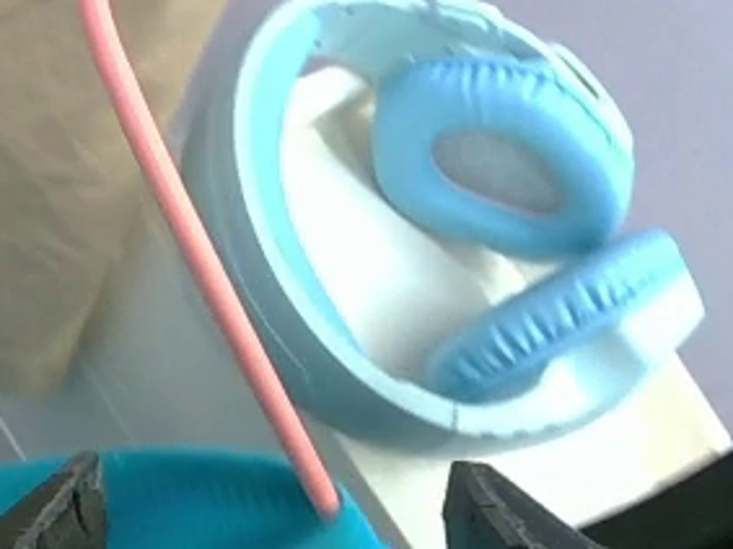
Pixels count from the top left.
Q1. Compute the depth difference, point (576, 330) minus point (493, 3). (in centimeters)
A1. About -31.3cm.

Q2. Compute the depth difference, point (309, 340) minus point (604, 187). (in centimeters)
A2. About -10.6cm.

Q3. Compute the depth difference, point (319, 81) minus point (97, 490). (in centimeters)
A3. About 27.5cm.

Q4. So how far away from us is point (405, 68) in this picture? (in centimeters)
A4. About 41.8cm.

